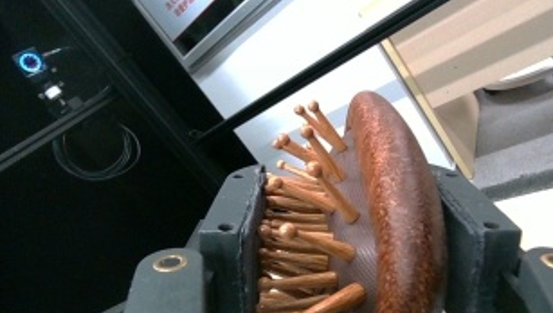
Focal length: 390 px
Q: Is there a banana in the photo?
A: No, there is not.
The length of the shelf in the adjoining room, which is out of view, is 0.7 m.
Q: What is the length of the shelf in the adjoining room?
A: 0.7 m
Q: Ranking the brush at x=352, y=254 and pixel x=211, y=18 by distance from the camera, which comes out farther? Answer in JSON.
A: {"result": "pixel x=211, y=18"}
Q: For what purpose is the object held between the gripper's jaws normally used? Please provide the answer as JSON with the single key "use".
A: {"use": "brushing hair"}
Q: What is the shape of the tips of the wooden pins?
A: The tips of the wooden pins are rounded, like small balls.
